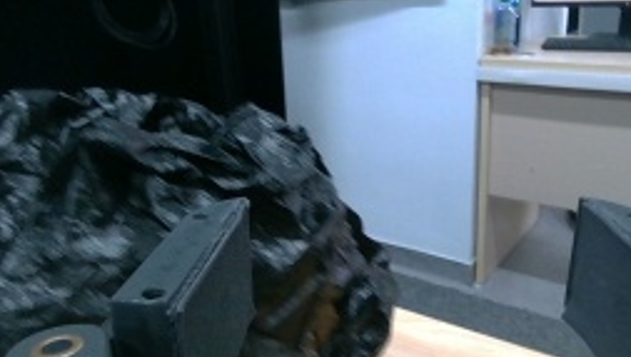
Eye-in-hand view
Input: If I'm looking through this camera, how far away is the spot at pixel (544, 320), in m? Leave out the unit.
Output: 1.50
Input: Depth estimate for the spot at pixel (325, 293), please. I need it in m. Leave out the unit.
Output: 0.17
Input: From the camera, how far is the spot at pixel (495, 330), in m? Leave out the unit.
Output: 1.49
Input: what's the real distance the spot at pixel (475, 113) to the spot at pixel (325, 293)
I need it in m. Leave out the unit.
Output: 1.46
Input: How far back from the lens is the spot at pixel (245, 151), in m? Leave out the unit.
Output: 0.17
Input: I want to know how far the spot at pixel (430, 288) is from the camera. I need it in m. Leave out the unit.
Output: 1.73
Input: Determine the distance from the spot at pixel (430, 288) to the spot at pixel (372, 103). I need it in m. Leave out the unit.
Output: 0.63
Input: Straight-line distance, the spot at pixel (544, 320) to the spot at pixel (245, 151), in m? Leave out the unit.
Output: 1.55
